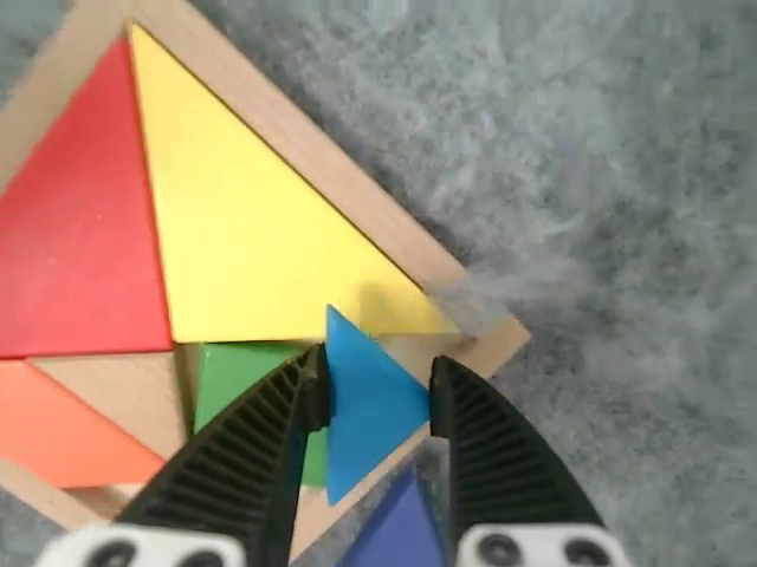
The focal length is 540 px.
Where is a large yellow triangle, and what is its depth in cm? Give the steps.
Position in the image: (248, 225)
Edges: (169, 312), (298, 174)
Apparent span = sqrt((298 - 169)^2 + (312 - 174)^2) = 189 px
Actual span: about 4.4 cm
Depth = focal length * actual span / apparent span = 540 * 4.4 / 189 = 12.6 cm
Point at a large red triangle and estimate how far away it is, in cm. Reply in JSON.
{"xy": [83, 238], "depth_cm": 12.1}
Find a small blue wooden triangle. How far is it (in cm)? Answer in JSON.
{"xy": [361, 415], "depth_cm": 11.9}
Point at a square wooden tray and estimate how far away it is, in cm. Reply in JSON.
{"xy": [344, 191], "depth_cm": 12.2}
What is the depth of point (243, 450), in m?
0.093
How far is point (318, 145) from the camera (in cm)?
11.9
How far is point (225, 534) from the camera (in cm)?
7.8
